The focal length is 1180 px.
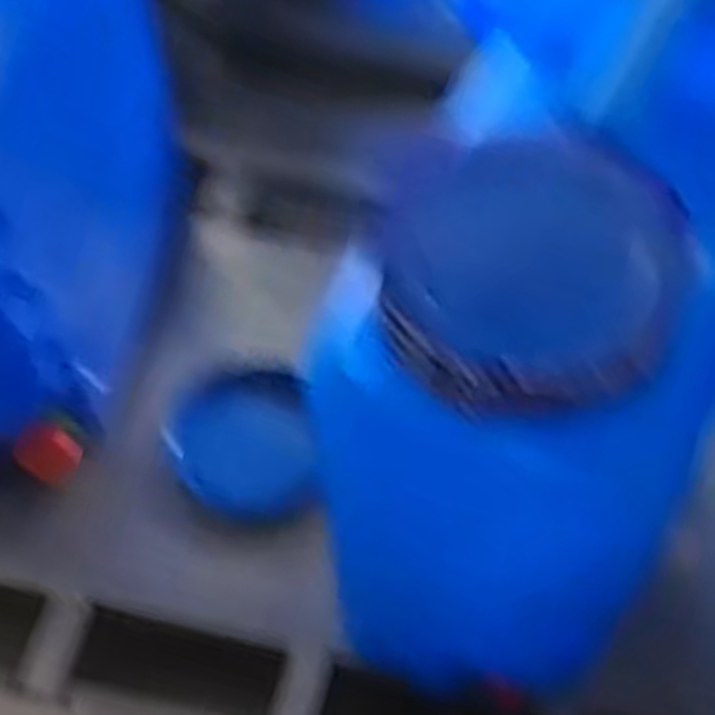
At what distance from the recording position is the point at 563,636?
671 mm

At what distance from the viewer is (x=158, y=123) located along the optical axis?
91.0 cm

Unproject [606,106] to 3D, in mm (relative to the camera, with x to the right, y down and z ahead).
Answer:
(108, -107, 514)

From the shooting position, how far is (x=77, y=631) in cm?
81.2

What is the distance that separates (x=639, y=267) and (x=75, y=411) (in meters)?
0.492

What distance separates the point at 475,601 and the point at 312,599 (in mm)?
182

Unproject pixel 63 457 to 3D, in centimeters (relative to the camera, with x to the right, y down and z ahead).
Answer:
(-21.0, 7.4, 85.8)

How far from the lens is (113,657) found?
877 mm

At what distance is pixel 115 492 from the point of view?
2.820 feet

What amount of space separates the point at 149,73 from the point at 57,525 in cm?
33.0

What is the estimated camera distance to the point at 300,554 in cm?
80.9

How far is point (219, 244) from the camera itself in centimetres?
102.8

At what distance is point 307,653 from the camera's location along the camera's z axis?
0.792m

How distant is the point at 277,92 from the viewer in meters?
1.135

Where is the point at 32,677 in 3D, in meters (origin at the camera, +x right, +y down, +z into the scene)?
(-0.221, 0.220, 0.804)
